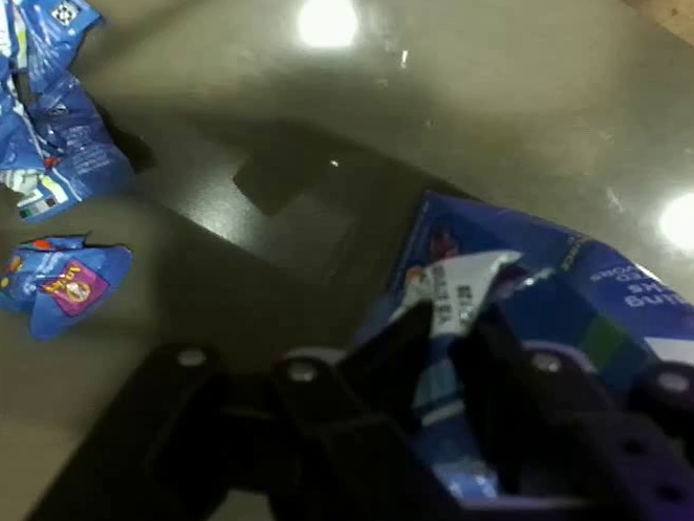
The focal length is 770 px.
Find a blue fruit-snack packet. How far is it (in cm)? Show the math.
Position in the image: (64, 276)
Edges: (16, 248), (99, 305)
Apparent size = sqrt((99 - 16)^2 + (305 - 248)^2) = 101 px
Physical size ≈ 5.0 cm
Depth = focal length * physical size / apparent size = 770 * 5.0 / 101 = 38.1 cm
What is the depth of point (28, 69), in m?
0.388
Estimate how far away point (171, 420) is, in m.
0.107
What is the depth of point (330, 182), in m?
0.415
